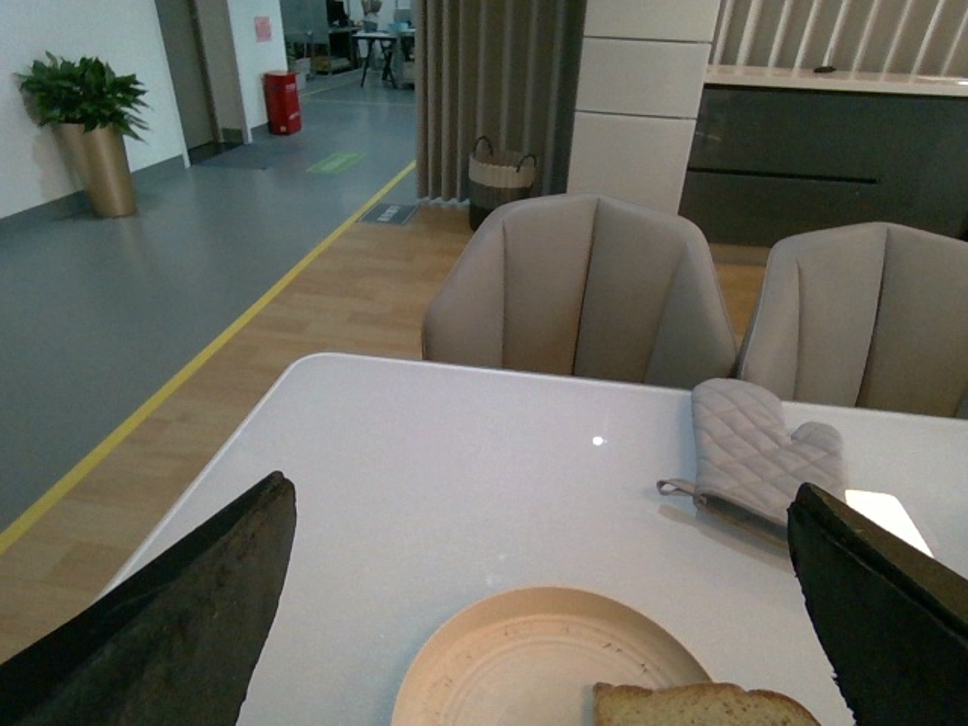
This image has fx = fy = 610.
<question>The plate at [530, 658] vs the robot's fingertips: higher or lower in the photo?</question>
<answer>lower</answer>
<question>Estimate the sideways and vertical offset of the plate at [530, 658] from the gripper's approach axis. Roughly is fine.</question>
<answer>right 3 cm, then down 33 cm</answer>
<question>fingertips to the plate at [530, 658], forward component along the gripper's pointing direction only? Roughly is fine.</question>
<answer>20 cm</answer>
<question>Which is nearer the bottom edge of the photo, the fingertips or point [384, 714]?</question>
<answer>point [384, 714]</answer>
